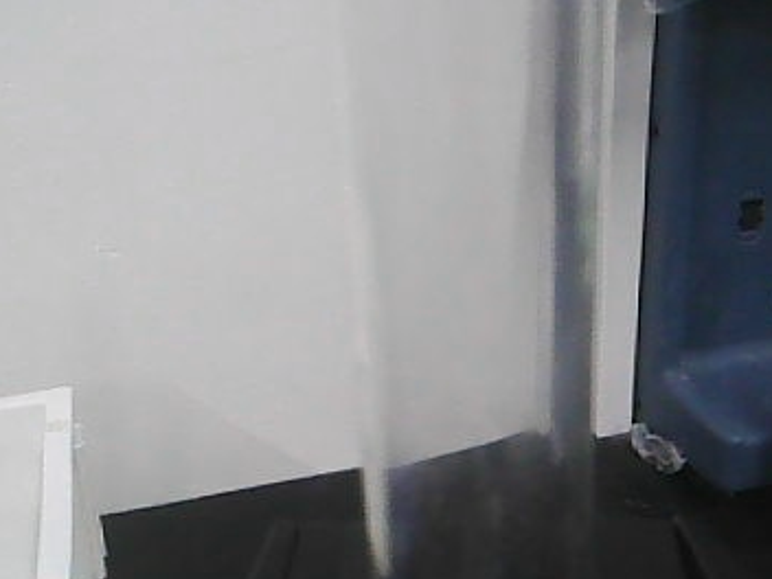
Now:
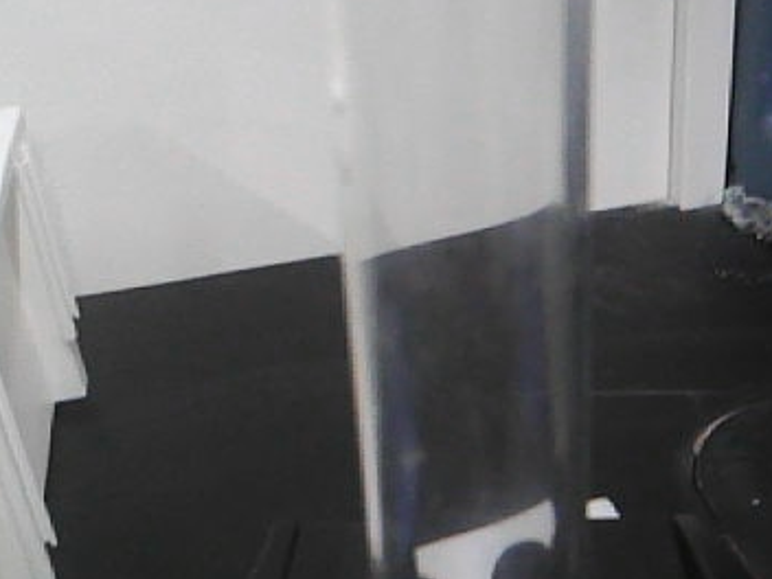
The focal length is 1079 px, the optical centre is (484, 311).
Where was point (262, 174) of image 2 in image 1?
[251, 413]
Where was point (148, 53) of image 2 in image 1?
[165, 323]
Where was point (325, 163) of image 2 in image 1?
[304, 403]
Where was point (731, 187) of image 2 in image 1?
[637, 423]
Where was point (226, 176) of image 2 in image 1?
[222, 416]
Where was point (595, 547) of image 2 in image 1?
on the gripper
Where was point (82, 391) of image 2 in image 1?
out of view
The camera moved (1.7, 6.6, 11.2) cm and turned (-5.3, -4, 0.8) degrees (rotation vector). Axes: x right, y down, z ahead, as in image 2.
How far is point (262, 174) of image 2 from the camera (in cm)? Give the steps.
In image 1: (251, 413)
Lens distortion: small
Without the rotation = (251, 413) rotated by (5.3, 4, -0.8) degrees = (330, 315)
Disparity in y = 315 - 174 = 141 px
Pixels from centre = 315 - 311 = 4 px
Depth = (focal length * move down - pixels from centre * move ahead) / disparity = (1079 * 6.6 - 4 * 11.2) / 141 = (7121.4 - 44.8) / 141 = 7076.6 / 141 = 50.2 cm
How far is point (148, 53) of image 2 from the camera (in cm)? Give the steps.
In image 1: (165, 323)
Lens distortion: small
Without the rotation = (165, 323) rotated by (5.3, 4, -0.8) degrees = (244, 228)
Disparity in y = 228 - 53 = 175 px
Pixels from centre = 228 - 311 = -83 px
Depth = (focal length * move down - pixels from centre * move ahead) / disparity = (1079 * 6.6 - (-83) * 11.2) / 175 = (7121.4 - (-929.6)) / 175 = 8051 / 175 = 46.0 cm
